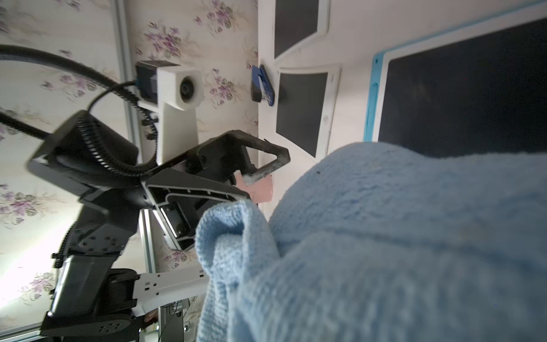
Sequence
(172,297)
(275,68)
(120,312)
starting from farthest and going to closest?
(275,68) → (172,297) → (120,312)

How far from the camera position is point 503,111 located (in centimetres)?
14.3

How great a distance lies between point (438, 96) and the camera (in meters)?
0.181

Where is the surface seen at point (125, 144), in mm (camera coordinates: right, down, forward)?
(-162, -28, 224)

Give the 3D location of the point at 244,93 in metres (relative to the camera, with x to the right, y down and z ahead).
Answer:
(-0.104, -0.265, 0.738)

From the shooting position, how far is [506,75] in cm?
14.0

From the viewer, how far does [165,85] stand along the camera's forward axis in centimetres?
17.5

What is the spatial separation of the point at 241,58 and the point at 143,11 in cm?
30.0

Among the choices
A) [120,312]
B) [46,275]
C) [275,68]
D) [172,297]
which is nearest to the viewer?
[120,312]

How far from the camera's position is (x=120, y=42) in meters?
0.561

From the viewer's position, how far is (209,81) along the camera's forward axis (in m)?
0.690

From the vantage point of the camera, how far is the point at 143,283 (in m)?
0.410

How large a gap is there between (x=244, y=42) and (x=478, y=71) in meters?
0.695

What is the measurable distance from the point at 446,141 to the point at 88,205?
377mm

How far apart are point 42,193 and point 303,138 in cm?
75.2

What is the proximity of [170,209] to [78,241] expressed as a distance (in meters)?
0.195

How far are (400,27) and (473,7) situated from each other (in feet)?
0.206

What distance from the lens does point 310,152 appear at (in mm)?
392

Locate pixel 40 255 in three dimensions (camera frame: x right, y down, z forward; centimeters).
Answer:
(-69.4, 23.3, 62.1)

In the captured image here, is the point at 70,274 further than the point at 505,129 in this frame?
Yes

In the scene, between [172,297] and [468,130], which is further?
[172,297]

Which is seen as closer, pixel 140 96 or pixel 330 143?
pixel 140 96

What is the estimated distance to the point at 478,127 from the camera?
157 millimetres
